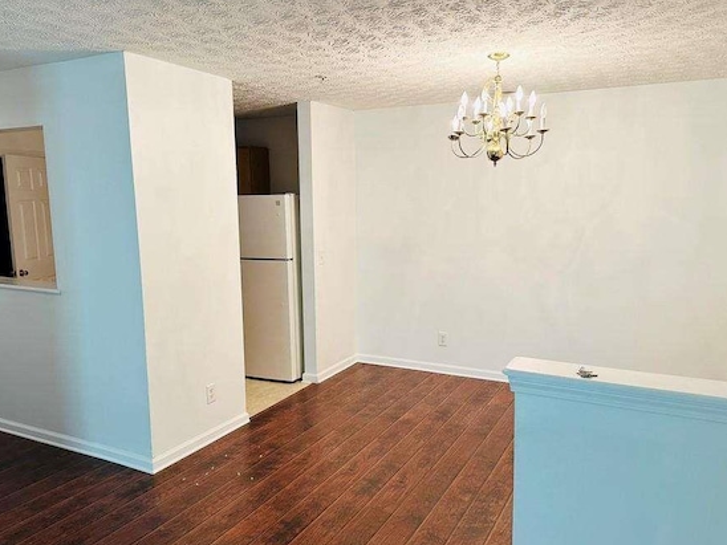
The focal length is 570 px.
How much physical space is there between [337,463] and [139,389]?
123cm

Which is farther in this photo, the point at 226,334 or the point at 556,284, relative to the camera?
the point at 556,284

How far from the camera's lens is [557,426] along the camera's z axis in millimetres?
1834

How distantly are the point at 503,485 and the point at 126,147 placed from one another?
2.73 meters

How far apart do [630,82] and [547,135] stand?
667 millimetres

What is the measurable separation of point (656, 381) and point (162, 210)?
8.63 feet

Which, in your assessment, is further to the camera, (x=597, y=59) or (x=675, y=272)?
(x=675, y=272)

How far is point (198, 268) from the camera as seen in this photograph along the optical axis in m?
3.54

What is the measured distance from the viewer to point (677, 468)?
1.68 meters

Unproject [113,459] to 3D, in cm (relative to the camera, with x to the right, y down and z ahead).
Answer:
(-150, 112, 340)

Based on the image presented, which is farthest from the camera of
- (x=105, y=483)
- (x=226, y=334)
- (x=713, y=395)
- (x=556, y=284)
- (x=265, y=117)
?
(x=265, y=117)

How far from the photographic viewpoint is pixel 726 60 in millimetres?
3436

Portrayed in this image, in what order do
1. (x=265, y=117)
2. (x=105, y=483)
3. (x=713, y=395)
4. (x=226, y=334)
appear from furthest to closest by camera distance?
(x=265, y=117)
(x=226, y=334)
(x=105, y=483)
(x=713, y=395)

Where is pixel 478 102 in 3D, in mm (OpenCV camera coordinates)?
(588, -871, 2982)

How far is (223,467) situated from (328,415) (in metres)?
0.99

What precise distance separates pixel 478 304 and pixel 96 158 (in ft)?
10.3

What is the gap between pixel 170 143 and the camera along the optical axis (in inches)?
130

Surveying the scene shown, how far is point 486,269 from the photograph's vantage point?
15.9 feet

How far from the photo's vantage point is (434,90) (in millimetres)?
4254

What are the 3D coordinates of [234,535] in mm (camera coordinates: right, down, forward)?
(-608, 1234, 2660)

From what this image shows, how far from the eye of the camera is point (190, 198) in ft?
11.3

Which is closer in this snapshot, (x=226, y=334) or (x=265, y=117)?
(x=226, y=334)

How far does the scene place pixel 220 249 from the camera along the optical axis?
3726 millimetres
